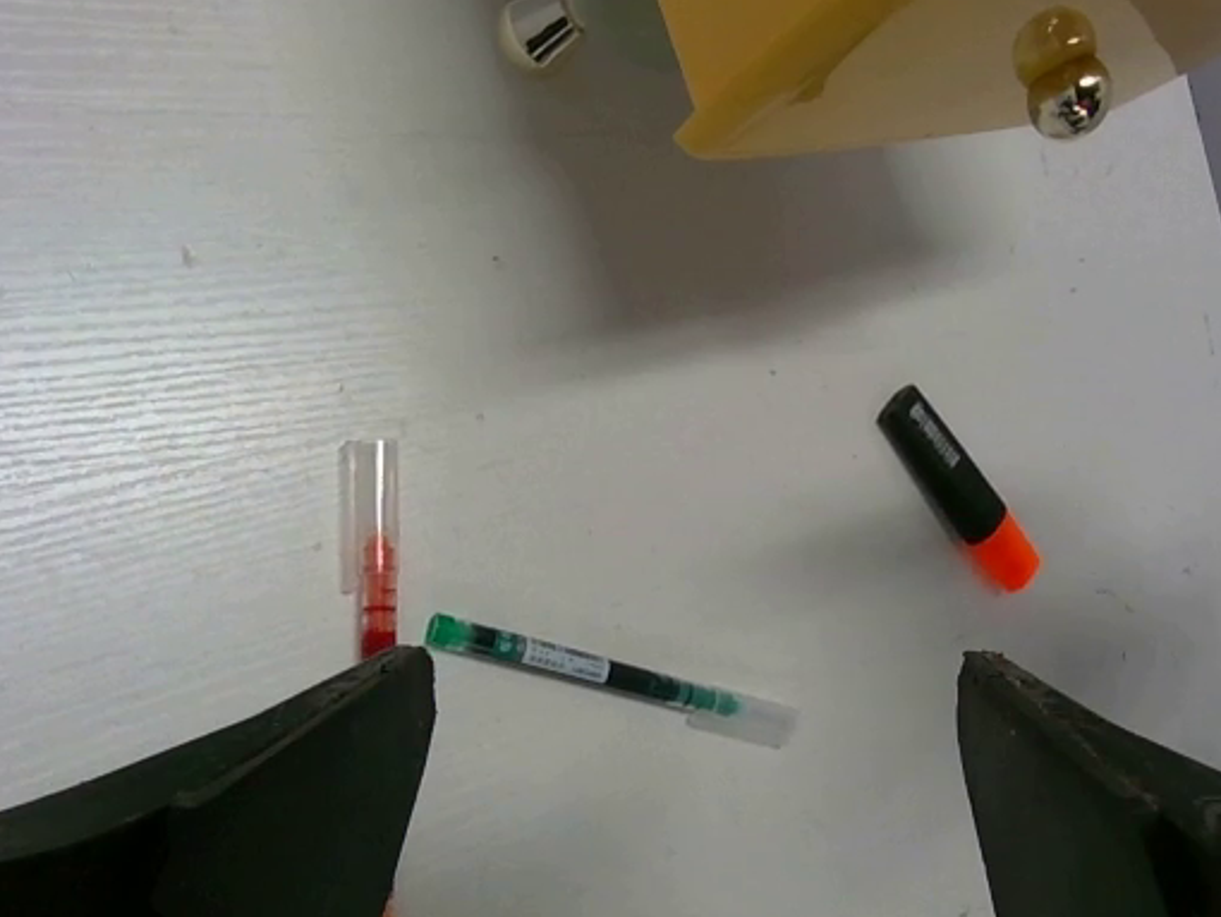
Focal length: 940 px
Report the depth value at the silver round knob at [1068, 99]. 25.9 centimeters.
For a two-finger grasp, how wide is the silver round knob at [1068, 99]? 2.3 centimeters.
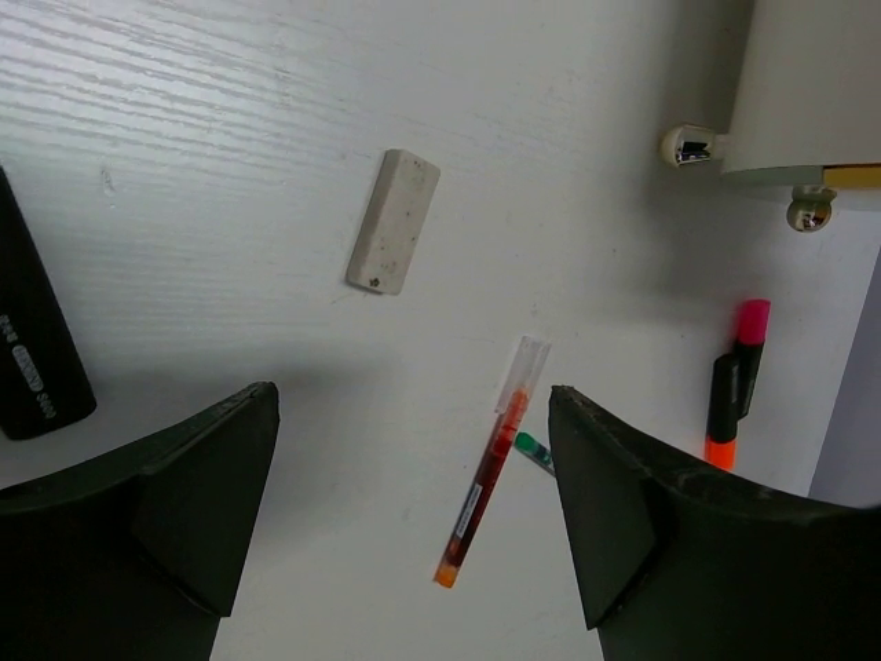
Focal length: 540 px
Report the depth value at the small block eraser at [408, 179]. 20.8 centimeters.
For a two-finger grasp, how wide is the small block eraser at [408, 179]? 2.2 centimeters.
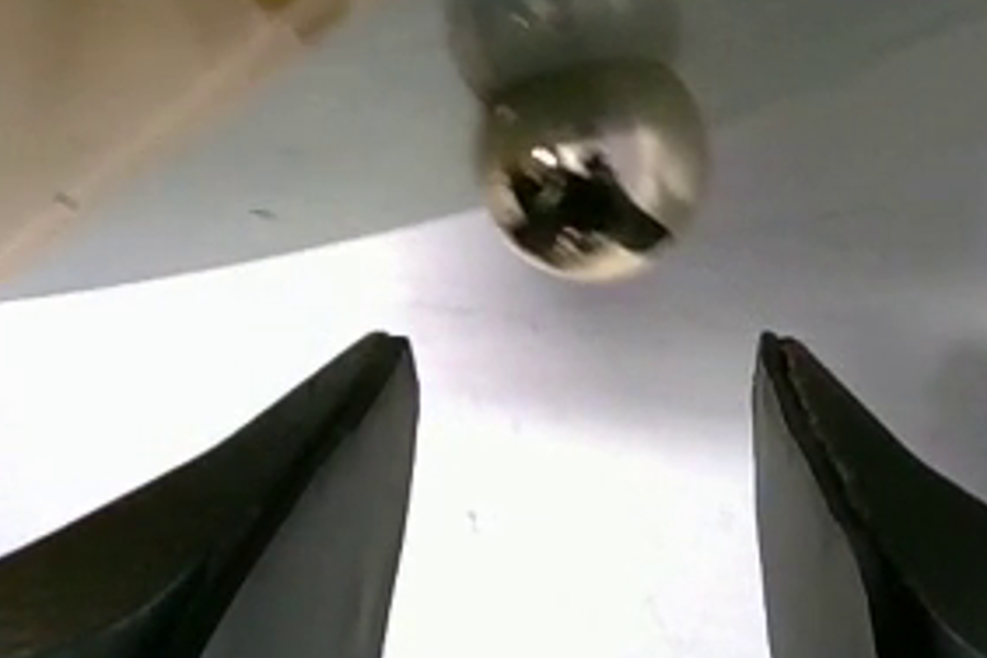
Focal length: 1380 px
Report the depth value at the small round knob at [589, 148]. 13.3 centimeters.
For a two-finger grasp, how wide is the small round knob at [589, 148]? 2.3 centimeters.
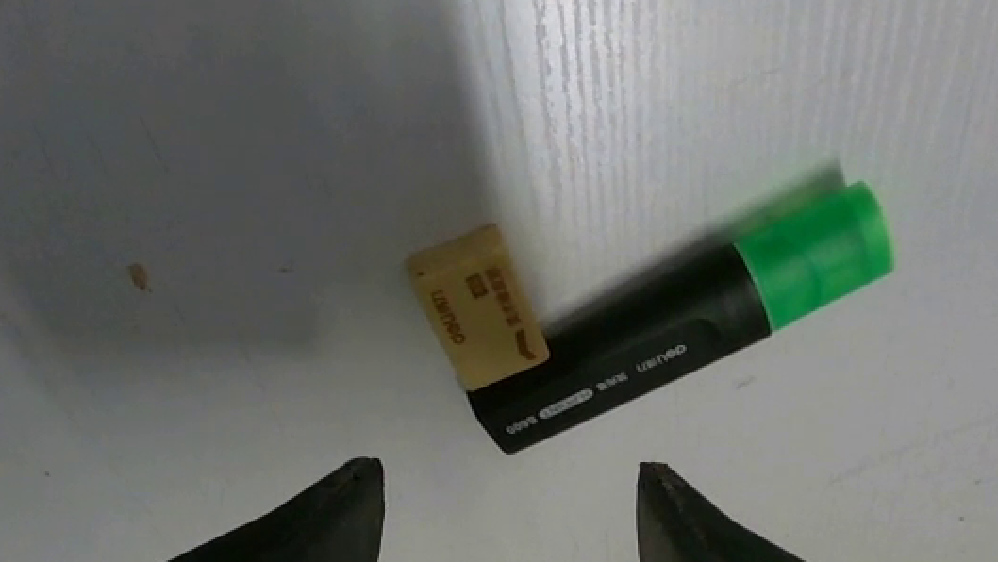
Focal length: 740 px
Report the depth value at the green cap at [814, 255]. 16.8 centimeters.
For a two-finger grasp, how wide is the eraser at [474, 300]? 2.1 centimeters.
